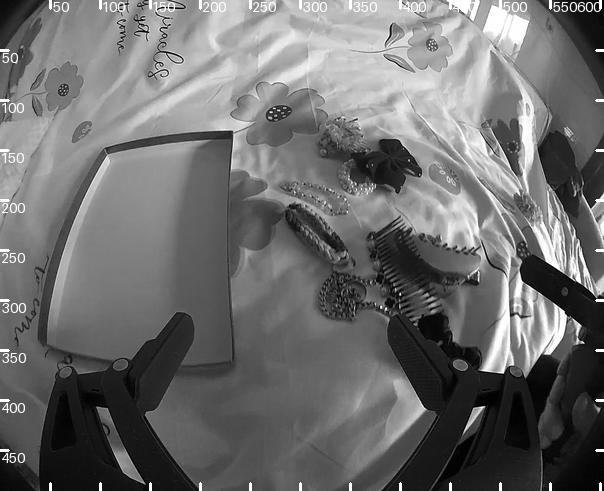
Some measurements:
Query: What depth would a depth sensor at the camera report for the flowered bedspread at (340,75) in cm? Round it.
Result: 38 centimetres
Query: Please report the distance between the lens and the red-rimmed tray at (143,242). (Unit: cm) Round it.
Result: 21 centimetres
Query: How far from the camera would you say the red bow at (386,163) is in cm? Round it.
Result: 28 centimetres
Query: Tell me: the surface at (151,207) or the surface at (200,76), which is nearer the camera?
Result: The surface at (151,207)
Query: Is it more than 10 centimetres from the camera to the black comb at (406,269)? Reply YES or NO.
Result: YES
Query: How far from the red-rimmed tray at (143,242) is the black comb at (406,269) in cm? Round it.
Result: 27 centimetres
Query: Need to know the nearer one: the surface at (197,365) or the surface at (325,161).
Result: The surface at (197,365)
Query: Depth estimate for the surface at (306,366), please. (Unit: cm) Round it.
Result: 16 centimetres
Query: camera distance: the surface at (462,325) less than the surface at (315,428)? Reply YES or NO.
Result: NO
